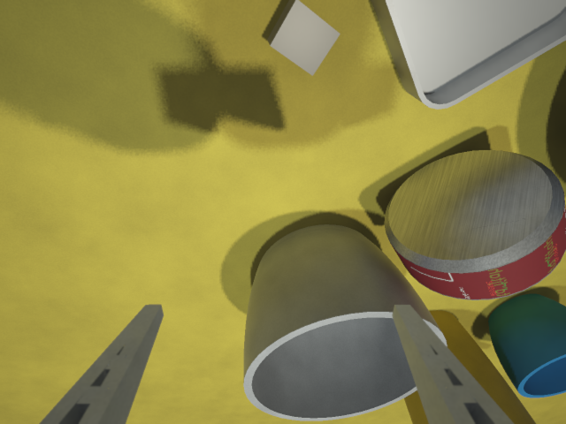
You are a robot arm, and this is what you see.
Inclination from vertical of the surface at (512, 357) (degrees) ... 4
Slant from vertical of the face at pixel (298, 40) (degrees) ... 90
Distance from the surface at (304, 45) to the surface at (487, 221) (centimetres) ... 12.0
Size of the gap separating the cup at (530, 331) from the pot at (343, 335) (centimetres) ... 12.6
